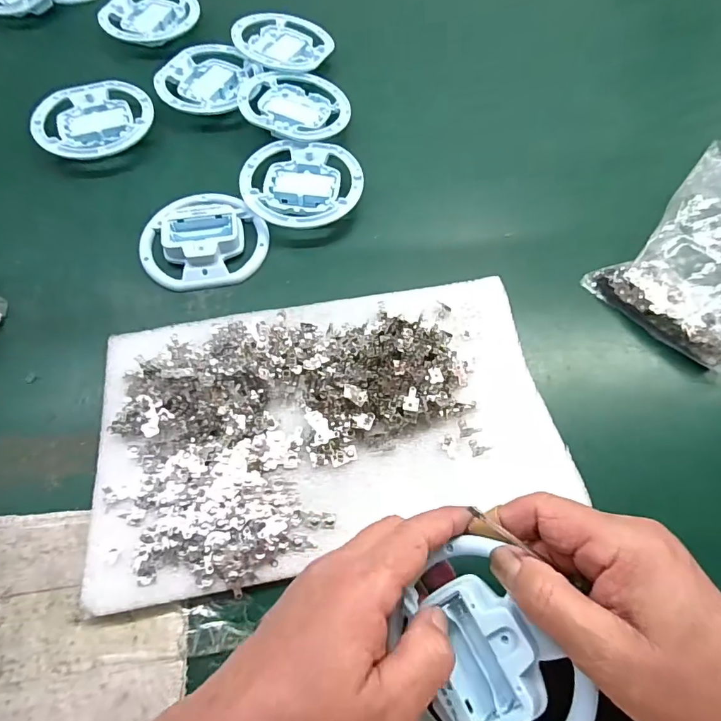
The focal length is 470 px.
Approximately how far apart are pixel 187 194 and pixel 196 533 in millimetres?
308

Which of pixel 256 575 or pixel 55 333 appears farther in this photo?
pixel 55 333

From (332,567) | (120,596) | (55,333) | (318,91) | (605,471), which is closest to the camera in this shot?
(332,567)

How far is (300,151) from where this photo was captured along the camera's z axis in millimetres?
438

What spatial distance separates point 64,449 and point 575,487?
346mm

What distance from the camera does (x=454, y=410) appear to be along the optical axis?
1.084 feet

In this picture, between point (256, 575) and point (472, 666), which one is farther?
point (256, 575)

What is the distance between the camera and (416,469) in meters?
0.31

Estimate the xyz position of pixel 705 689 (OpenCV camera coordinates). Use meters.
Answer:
(0.126, 0.121, 0.170)

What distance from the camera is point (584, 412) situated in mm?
345

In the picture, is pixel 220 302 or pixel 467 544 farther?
pixel 220 302

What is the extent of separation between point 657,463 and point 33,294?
19.47 inches

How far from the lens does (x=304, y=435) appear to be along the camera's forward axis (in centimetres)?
32.3

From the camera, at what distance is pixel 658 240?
380mm

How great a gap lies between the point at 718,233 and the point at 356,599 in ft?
1.34

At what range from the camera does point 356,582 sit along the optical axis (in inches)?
8.27

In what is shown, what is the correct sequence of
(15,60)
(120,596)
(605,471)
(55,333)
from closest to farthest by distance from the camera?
1. (120,596)
2. (605,471)
3. (55,333)
4. (15,60)

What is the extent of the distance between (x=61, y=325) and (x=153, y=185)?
0.521 ft

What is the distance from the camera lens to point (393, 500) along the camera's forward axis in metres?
0.30

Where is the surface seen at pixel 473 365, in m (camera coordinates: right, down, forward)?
(0.085, 0.004, 0.349)

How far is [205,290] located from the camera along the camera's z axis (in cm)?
38.6

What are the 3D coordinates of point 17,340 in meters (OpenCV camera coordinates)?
(-0.262, -0.016, 0.366)

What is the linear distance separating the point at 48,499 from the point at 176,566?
10.8cm
